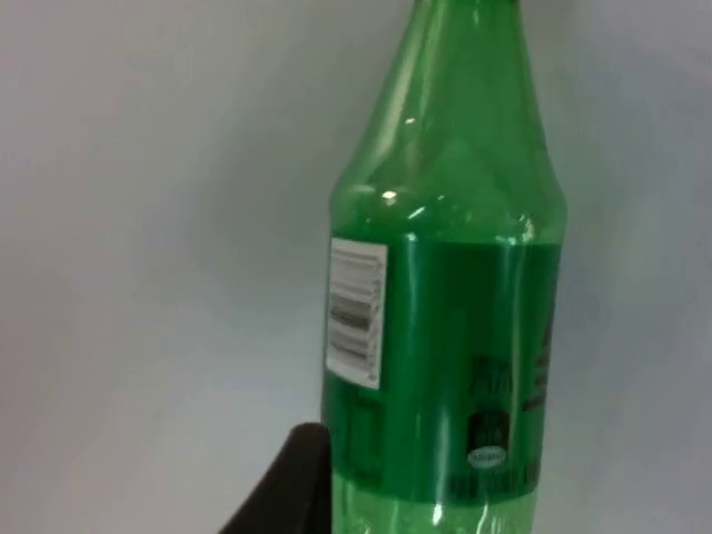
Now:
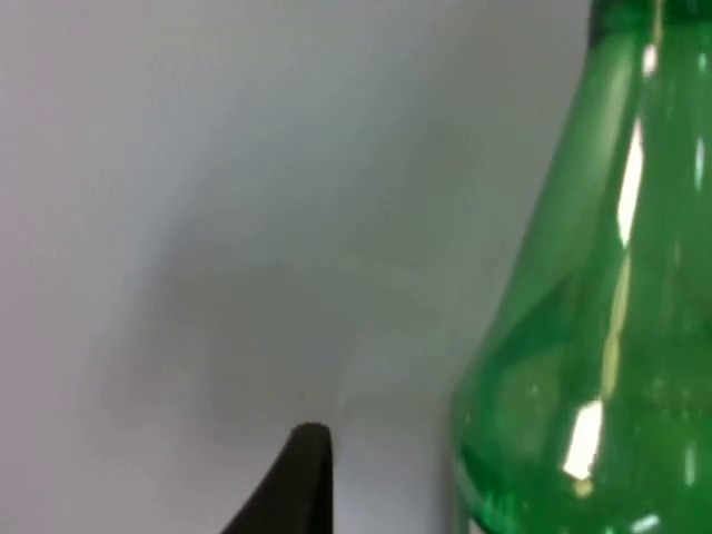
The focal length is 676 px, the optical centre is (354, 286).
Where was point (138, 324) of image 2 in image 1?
[159, 159]
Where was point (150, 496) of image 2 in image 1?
[156, 273]
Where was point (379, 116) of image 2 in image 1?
[315, 41]
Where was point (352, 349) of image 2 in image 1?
[289, 186]
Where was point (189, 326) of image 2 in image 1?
[190, 163]
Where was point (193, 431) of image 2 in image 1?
[187, 232]
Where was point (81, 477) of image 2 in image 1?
[113, 257]
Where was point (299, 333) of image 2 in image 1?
[258, 173]
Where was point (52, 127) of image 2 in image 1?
[119, 32]
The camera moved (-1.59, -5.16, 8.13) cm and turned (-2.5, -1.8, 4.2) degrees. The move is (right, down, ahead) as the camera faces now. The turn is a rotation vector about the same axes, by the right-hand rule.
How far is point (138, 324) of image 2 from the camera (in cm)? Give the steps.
Same point in image 1: (159, 159)
Lens distortion: small
With the camera's turn undone = (159, 159) rotated by (2.5, 1.8, -4.2) degrees = (170, 143)
Disparity in y = 143 − 324 = -181 px
Pixels from centre = 143 − 286 = -143 px
Depth = (focal length × move down − pixels from centre × move ahead) ÷ disparity = (676 × (-5.16) − (-143) × 8.13) ÷ (-181) = (-3488.16 − (-1162.59)) ÷ (-181) = -2325.57 ÷ (-181) = 12.8 cm
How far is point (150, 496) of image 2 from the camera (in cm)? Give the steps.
Same point in image 1: (156, 273)
Lens distortion: small
With the camera's turn undone = (156, 273) rotated by (2.5, 1.8, -4.2) degrees = (177, 257)
Disparity in y = 257 − 496 = -239 px
Pixels from centre = 257 − 286 = -29 px
Depth = (focal length × move down − pixels from centre × move ahead) ÷ disparity = (676 × (-5.16) − (-29) × 8.13) ÷ (-239) = (-3488.16 − (-235.77)) ÷ (-239) = -3252.39 ÷ (-239) = 13.6 cm
